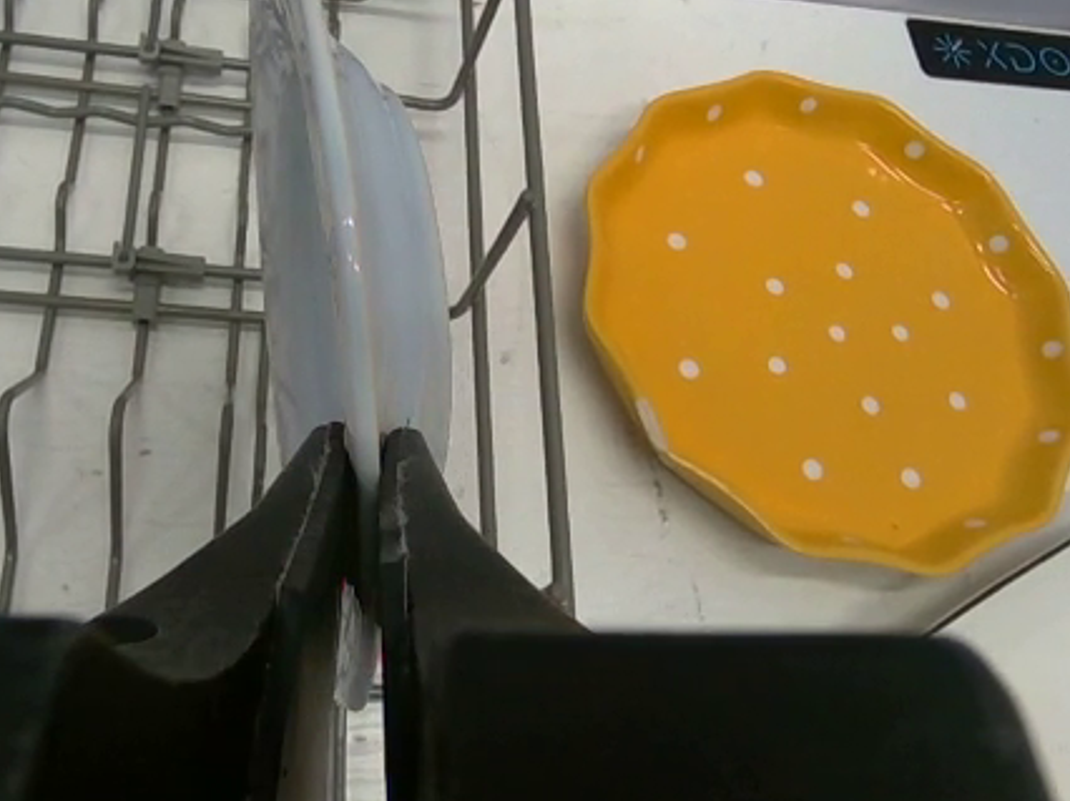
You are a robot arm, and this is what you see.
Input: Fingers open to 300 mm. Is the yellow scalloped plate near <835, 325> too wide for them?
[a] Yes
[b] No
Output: b
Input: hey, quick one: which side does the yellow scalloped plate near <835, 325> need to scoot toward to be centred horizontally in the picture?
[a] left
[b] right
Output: a
